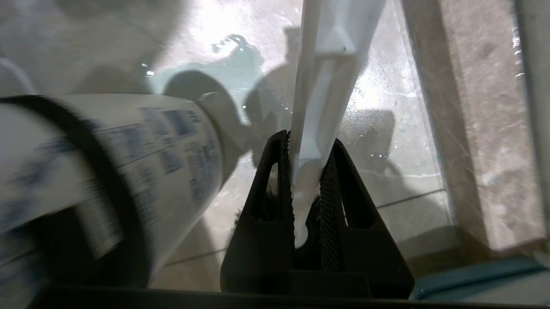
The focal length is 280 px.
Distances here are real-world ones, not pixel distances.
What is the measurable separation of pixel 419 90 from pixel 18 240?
25.2cm

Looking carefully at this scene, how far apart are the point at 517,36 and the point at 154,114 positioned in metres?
0.22

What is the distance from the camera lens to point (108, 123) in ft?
0.35

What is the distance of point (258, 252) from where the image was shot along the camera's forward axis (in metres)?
0.08

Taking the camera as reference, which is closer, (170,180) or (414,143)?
(170,180)

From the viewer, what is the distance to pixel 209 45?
0.22 meters

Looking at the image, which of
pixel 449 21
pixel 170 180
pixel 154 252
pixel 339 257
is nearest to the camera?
pixel 339 257

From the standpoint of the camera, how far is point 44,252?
67 mm

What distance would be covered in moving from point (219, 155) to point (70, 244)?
147 millimetres

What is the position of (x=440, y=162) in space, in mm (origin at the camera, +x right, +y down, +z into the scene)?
(141, 6, 240)

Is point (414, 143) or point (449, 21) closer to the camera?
point (449, 21)

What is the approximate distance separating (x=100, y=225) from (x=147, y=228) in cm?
2.4

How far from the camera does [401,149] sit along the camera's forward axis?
240mm

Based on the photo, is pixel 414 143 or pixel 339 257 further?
pixel 414 143

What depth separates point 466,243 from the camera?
241mm

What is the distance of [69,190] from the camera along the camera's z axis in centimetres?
7.7

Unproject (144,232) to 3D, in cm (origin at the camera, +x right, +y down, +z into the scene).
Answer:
(-5.0, 2.9, 10.4)

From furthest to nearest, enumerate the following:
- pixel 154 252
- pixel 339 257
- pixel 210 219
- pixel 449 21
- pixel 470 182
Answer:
pixel 210 219
pixel 470 182
pixel 449 21
pixel 154 252
pixel 339 257

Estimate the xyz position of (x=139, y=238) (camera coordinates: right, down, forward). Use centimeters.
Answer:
(-5.1, 3.1, 10.1)

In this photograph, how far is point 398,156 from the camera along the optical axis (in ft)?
0.79

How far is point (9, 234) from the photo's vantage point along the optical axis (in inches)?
2.39

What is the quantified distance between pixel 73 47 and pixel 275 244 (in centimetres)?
25.2

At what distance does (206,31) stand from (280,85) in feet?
0.24
